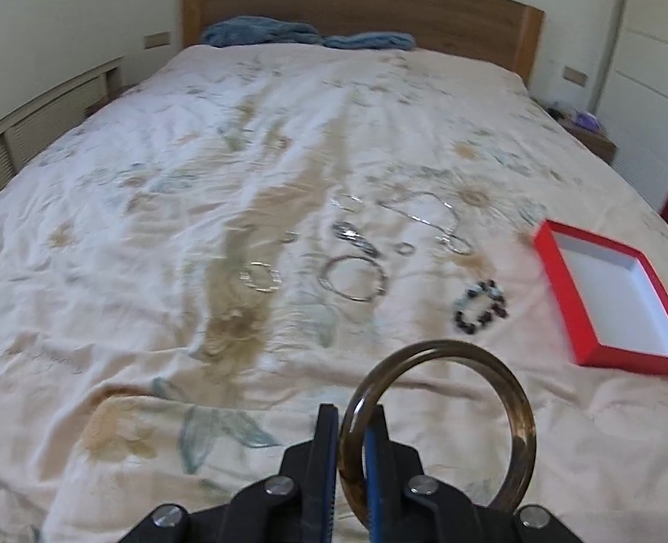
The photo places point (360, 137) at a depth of 662 mm.
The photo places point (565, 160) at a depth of 740 mm.
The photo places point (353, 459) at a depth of 96 mm.
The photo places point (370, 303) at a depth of 357 mm.
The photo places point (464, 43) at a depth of 1538 mm.
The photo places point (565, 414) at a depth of 257 mm.
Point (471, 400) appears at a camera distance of 275 mm.
